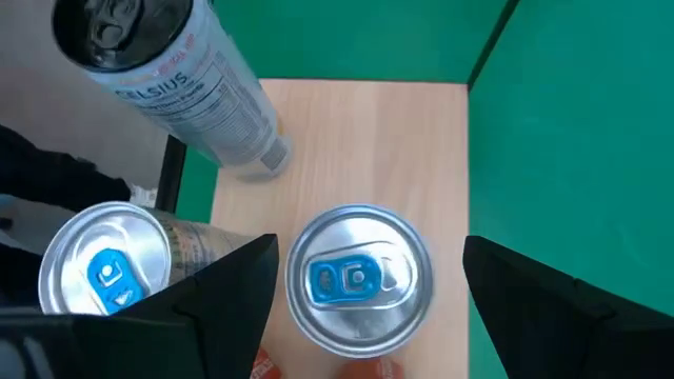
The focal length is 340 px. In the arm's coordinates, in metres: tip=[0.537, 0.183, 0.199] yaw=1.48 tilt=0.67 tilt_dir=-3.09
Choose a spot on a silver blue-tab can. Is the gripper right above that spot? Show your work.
Silver blue-tab can: at (358, 279)
Where the gripper would land: (372, 253)
Gap right in the image ~ -0.005 m
Gap up in the image ~ -0.009 m
Image right, in the arm's axes = (cos(yaw), sin(yaw)) = (cos(1.48), sin(1.48)) = (0.091, 0.996)
Image up, in the arm's axes = (-sin(yaw), cos(yaw)) = (-0.996, 0.091)
Move = gap right * image right + gap up * image up = -0.005 * (0.091, 0.996) + (-0.009) * (-0.996, 0.091) = (0.009, -0.006) m
Goal = tip + move = (0.537, 0.183) + (0.009, -0.006) = (0.546, 0.177) m
Distance to move = sqrt(0.009**2 + (-0.006)**2) = 0.011 m
Lined up (within 0.02 m)? 0.011 < 0.02, so yes
